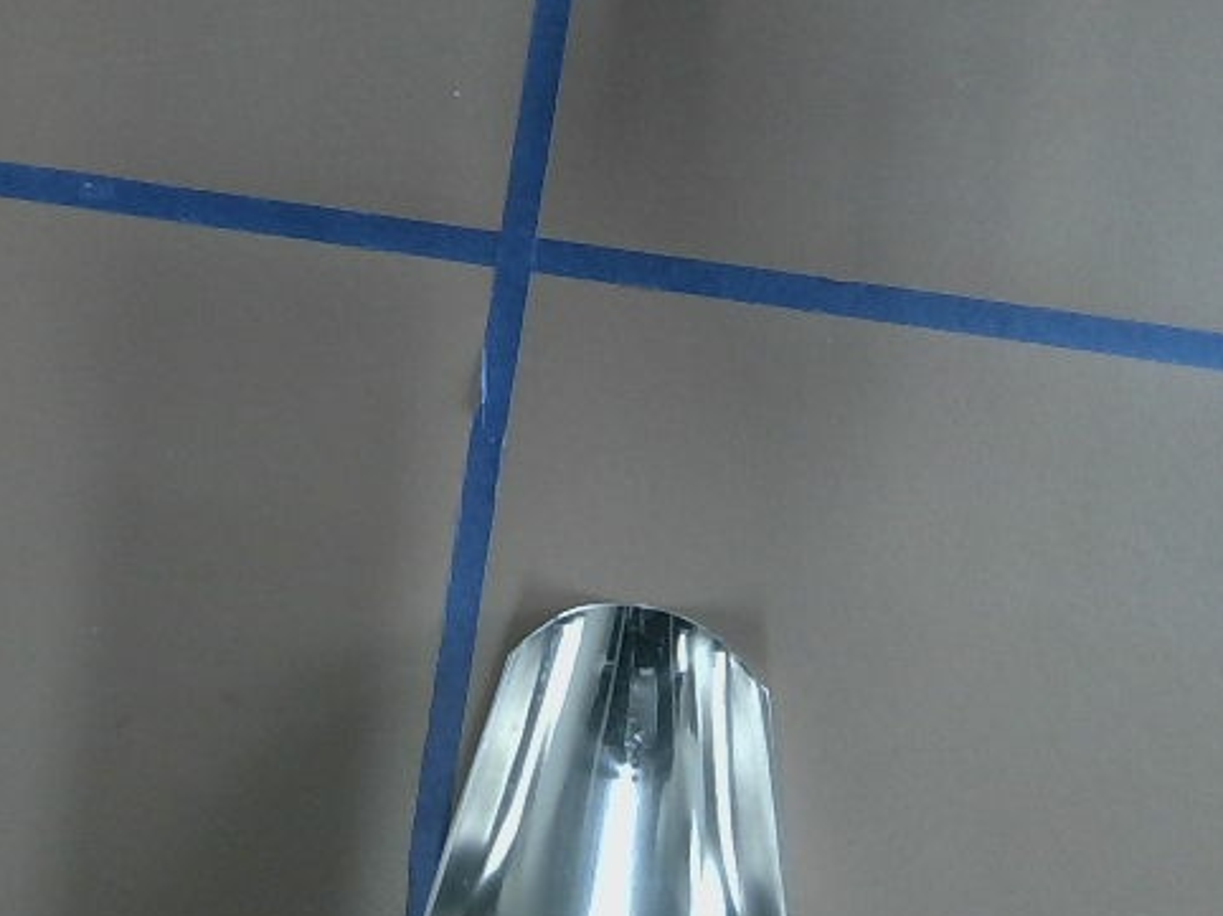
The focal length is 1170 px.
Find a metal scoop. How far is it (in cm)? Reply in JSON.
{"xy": [605, 914], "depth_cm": 31.3}
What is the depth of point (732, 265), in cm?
33.0
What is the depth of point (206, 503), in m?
0.338
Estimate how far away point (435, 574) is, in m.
0.336
